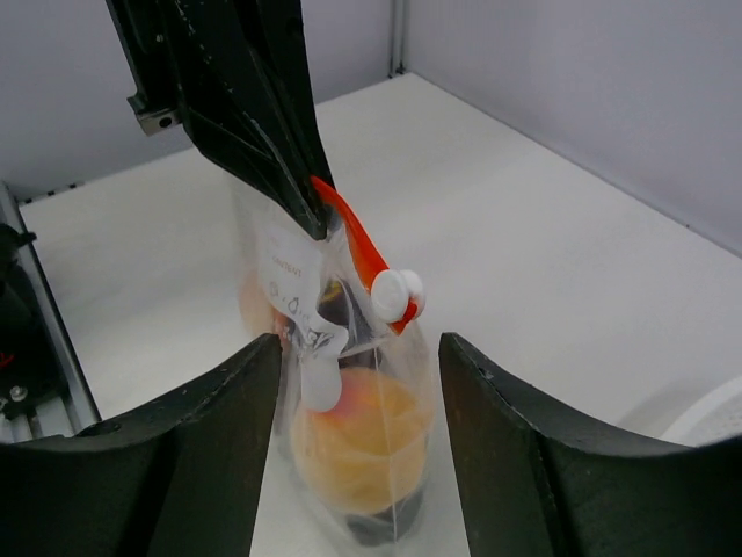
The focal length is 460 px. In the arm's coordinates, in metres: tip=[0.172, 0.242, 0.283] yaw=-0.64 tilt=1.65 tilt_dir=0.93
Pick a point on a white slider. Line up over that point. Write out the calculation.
White slider: pixel (397, 295)
Going straight down, the gripper lands at: (359, 344)
Gap right in the image: about 0.010 m
Gap up in the image: about -0.004 m
Image right, in the arm's axes = (cos(yaw), sin(yaw)) = (cos(-0.64), sin(-0.64)) = (0.802, -0.597)
Image up, in the arm's axes = (-sin(yaw), cos(yaw)) = (0.597, 0.802)
Move = gap right * image right + gap up * image up = 0.010 * (0.802, -0.597) + (-0.004) * (0.597, 0.802) = (0.006, -0.009) m
Target = tip + move = (0.172, 0.242) + (0.006, -0.009) = (0.178, 0.233) m
Length of the move = sqrt(0.006^2 + (-0.009)^2) = 0.011 m
Lined up already (within 0.02 m)? 0.011 < 0.02, so yes
